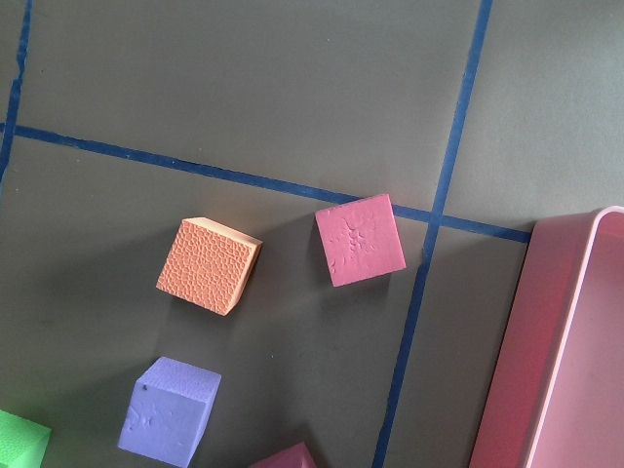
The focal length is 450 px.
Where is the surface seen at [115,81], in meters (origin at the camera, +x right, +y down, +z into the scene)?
(-0.179, -0.137, 0.408)

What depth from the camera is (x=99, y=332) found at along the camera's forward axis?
1.383ft

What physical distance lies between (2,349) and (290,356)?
0.272 meters

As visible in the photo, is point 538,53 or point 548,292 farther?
point 538,53

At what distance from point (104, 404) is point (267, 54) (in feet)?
1.176

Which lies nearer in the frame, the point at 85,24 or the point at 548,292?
the point at 548,292

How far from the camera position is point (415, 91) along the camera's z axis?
1.322 ft

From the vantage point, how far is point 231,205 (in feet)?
1.352

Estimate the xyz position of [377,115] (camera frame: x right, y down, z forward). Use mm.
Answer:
(58, -105, 405)

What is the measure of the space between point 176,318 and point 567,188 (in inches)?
14.79

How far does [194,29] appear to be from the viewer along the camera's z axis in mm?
404

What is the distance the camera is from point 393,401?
42.0 centimetres

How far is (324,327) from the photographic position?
41.7cm

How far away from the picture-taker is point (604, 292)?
40.8cm

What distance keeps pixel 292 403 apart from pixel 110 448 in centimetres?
18.0

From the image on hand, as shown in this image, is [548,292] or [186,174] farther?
[186,174]

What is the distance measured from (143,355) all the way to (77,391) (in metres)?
0.073

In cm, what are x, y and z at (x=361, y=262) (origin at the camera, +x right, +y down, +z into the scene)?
(3.8, 2.4, 35.5)

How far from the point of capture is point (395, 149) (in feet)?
1.333

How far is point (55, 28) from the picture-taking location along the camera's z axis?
1.332 ft

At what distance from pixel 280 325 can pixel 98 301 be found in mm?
170
